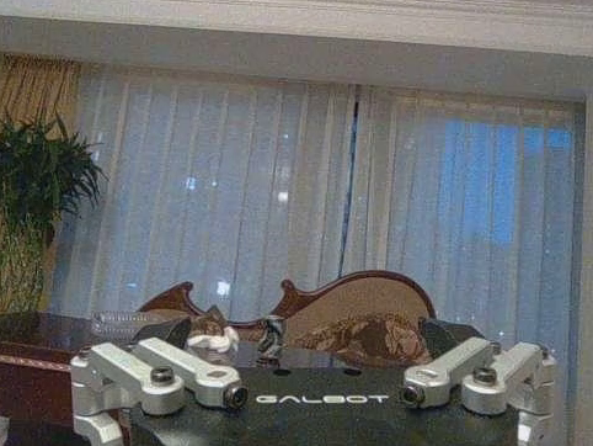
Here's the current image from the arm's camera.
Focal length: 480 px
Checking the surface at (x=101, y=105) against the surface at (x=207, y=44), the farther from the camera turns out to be the surface at (x=101, y=105).
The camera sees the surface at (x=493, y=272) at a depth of 3.25 m.
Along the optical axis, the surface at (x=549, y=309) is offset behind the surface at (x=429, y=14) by 0.67 m.
